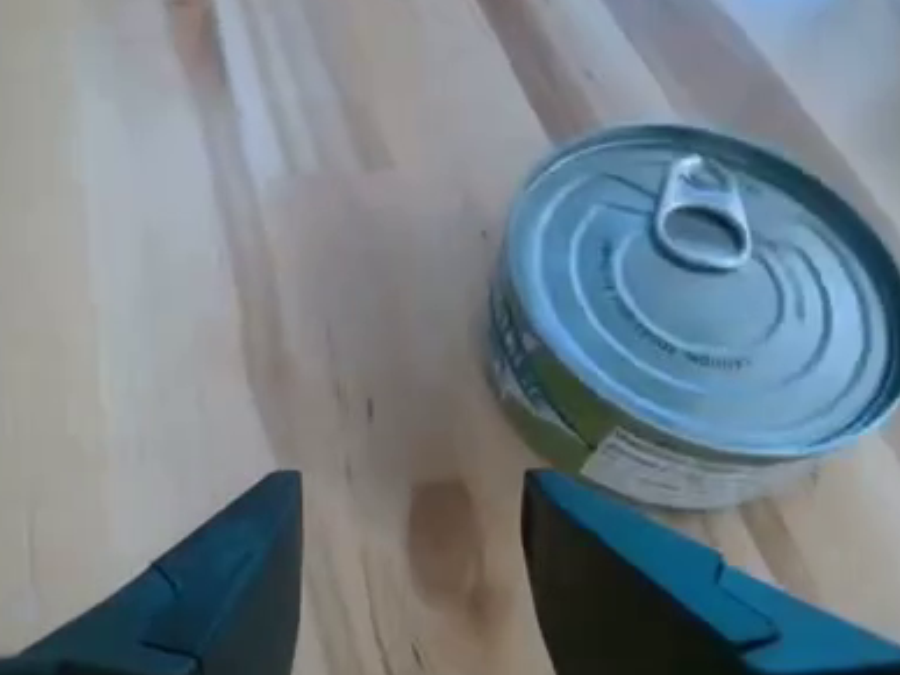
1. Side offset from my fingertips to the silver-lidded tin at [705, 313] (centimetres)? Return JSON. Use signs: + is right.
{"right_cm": 6}
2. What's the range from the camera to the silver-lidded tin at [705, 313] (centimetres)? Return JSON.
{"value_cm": 15}
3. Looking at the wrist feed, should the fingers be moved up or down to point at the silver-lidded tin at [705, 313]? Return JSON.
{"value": "up"}
